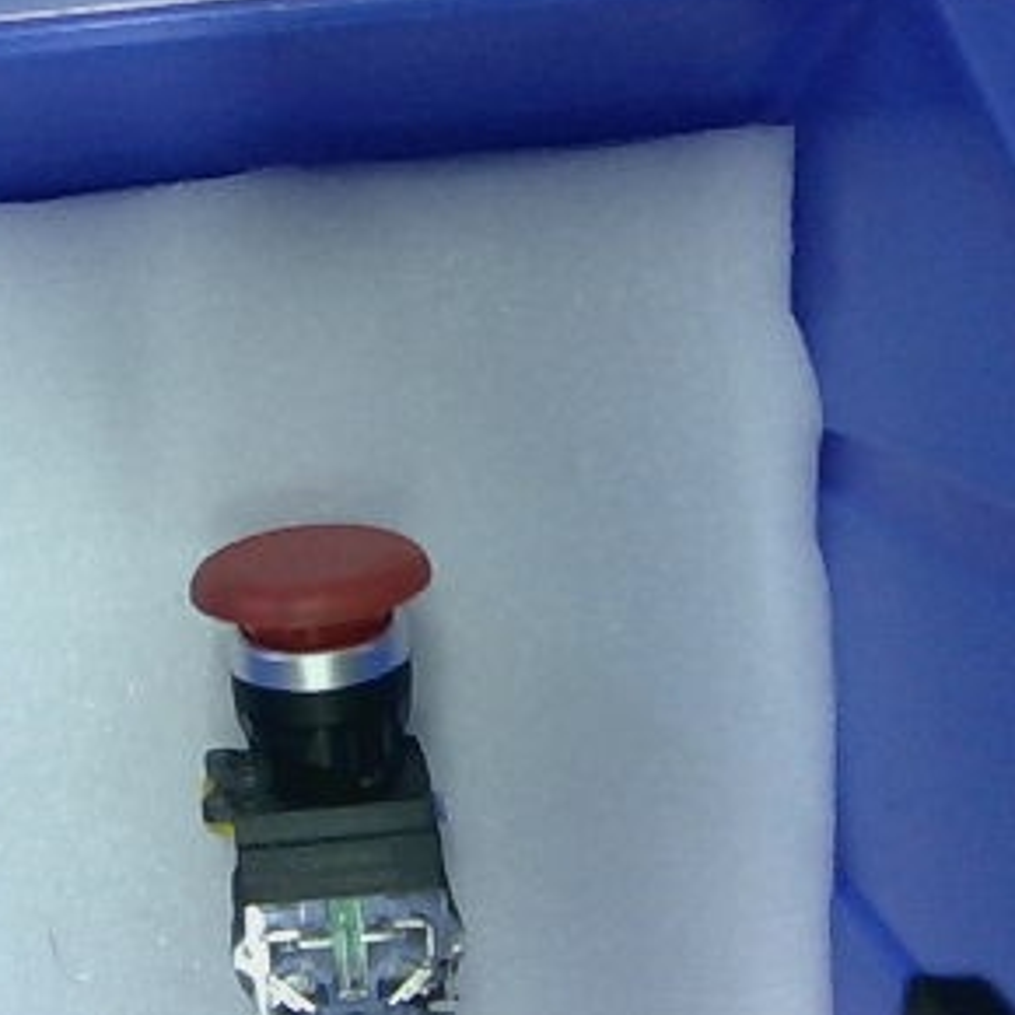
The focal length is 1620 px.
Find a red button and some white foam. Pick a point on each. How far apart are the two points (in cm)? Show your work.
Red button: at (327, 582), depth ~ 24.8 cm
White foam: at (526, 362), depth ~ 27.5 cm
Offset across the image ~ 4.9 cm
Depth offset = 27.5 - 24.8 = 2.7 cm
Straight-line distance = sqrt(offset across the image**2 + depth offset**2) = sqrt(4.9**2 + 2.7**2) = 5.6 cm
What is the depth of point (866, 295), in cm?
24.8
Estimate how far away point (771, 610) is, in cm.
28.2
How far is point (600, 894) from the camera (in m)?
0.29
